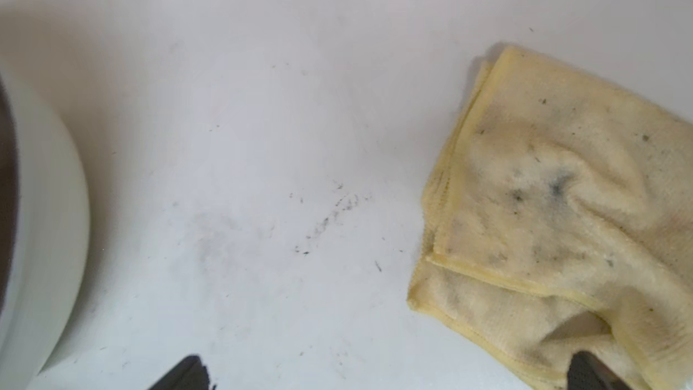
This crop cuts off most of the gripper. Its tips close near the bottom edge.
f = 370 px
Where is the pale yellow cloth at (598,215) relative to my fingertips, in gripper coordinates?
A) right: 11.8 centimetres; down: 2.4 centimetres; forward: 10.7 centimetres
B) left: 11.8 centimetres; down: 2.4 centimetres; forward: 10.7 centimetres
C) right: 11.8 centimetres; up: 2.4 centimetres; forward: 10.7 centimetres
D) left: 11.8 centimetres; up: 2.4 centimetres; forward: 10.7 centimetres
A)
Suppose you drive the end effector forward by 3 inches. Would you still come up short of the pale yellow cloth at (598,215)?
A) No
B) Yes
B)
